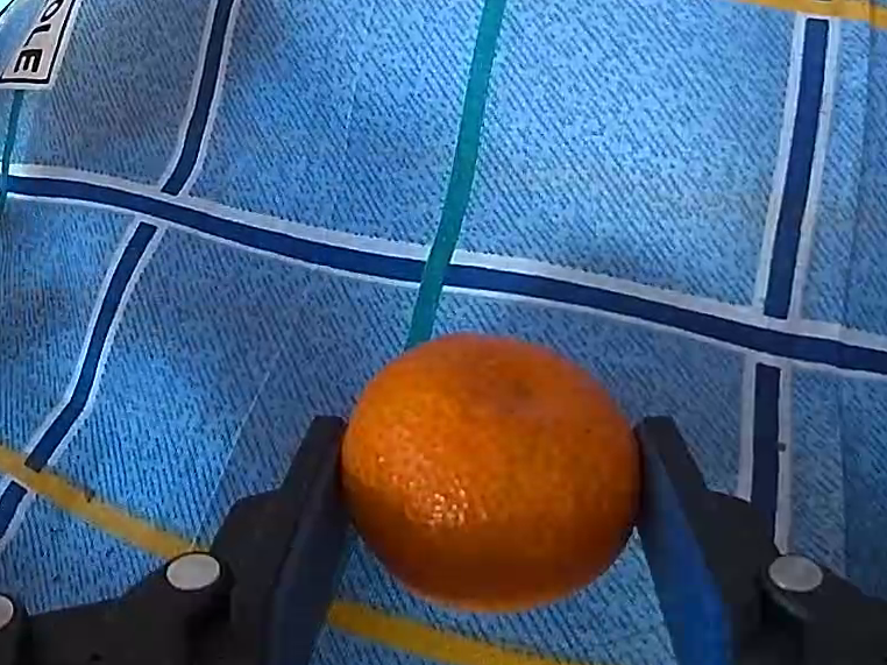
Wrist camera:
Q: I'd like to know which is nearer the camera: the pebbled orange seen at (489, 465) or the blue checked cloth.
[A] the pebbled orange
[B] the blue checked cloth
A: A
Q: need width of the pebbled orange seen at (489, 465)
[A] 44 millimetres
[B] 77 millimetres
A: A
